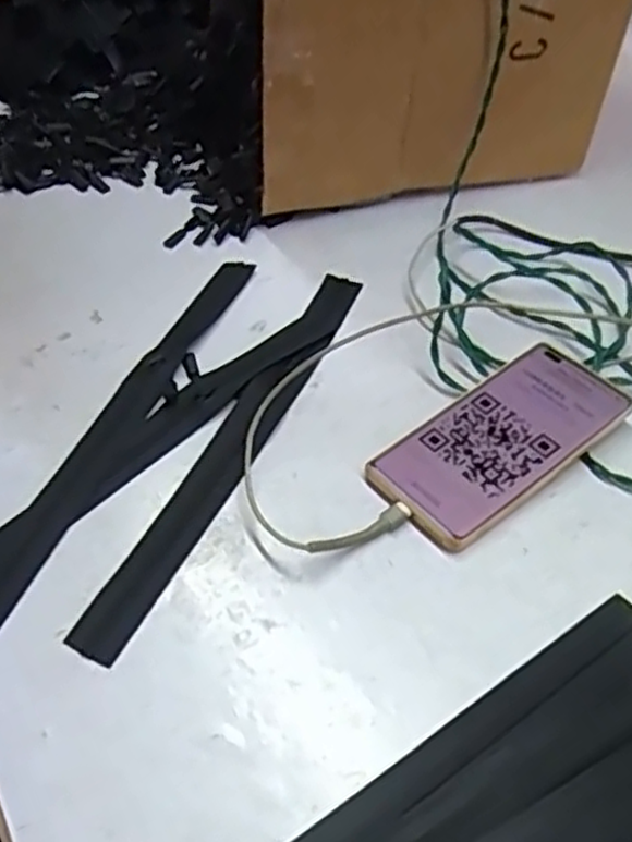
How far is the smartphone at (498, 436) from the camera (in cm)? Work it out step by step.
Opposite edges: (413, 523), (597, 374)
Real size across the view ≈ 14.8 cm
Apparent size = sqrt((597 - 413)^2 + (523 - 374)^2) = 237 px
Focal length ≈ 800 px
Depth = focal length * real size / apparent size = 800 * 14.8 / 237 = 50.0 cm
